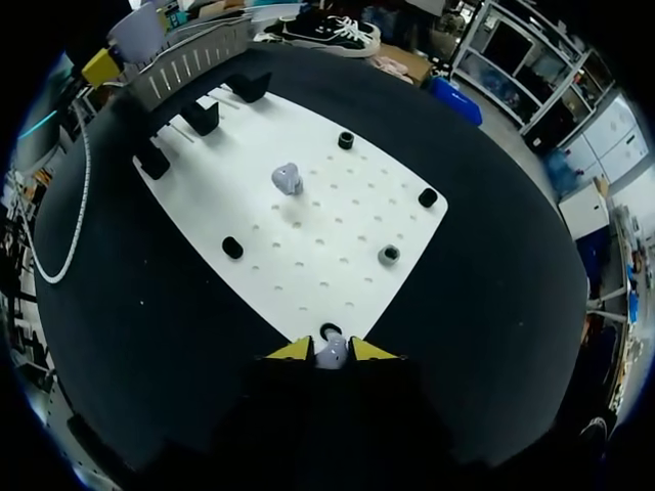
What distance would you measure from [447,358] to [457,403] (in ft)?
0.153

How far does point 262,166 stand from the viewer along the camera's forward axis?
0.500ft

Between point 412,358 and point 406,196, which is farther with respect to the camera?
point 406,196

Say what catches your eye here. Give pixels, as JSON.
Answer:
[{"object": "pale earbud", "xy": [330, 356]}]

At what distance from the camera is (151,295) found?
0.126m

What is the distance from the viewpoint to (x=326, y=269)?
13.6 cm

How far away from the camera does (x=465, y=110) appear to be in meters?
0.802

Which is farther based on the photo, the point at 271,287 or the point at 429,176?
the point at 429,176

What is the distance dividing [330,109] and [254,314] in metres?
0.205

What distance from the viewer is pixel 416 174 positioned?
173 mm

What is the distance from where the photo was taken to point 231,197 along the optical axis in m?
0.143

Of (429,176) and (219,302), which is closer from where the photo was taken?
(219,302)

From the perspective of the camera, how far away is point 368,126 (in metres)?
0.185

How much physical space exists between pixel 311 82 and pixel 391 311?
27.1cm

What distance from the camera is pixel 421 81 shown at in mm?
662

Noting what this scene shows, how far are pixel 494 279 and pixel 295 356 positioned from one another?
17.8 centimetres

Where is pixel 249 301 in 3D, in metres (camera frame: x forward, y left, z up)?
(0.126, 0.052, -0.028)

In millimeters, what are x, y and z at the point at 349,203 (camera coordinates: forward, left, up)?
(150, -12, 38)
